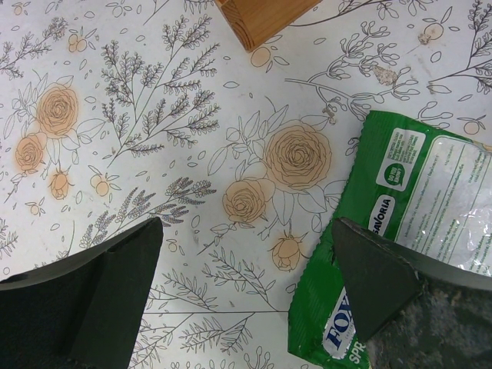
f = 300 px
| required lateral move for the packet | right |
